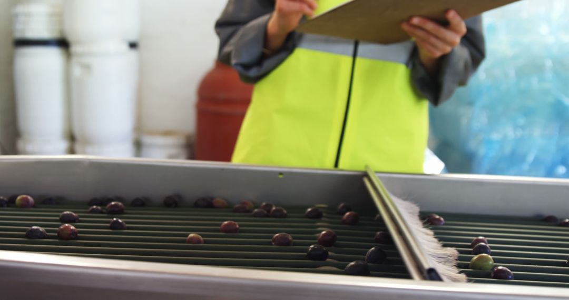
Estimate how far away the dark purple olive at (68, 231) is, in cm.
81.9
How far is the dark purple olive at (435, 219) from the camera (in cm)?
100.2
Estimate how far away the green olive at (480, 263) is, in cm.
78.2
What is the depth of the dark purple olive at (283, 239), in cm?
84.1
